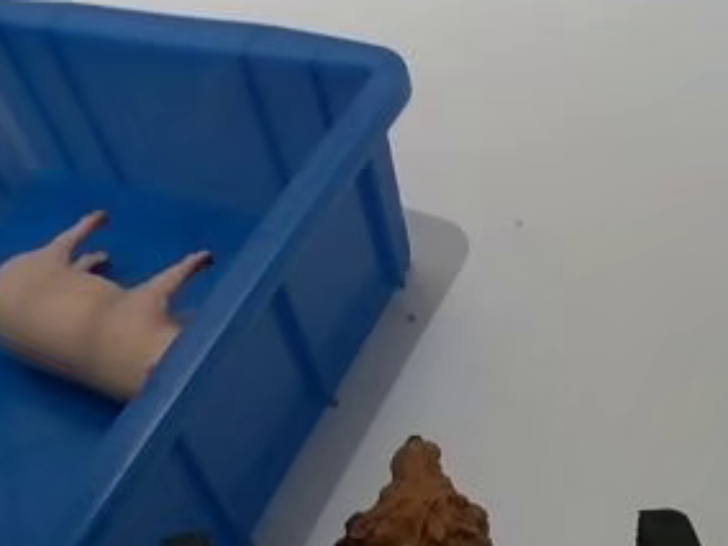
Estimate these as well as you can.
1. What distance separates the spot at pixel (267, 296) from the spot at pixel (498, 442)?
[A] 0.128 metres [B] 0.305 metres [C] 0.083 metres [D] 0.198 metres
C
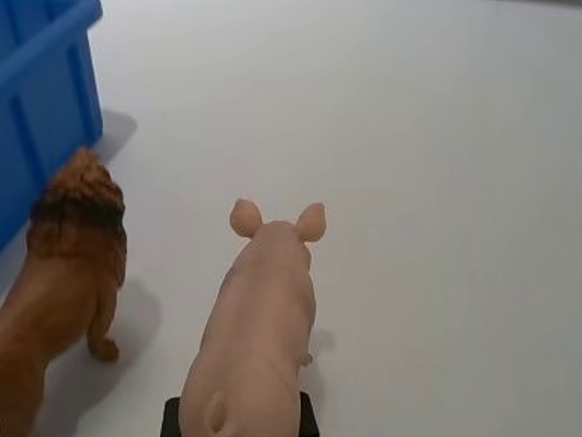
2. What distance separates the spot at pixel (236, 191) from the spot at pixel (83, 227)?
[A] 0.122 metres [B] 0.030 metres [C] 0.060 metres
A
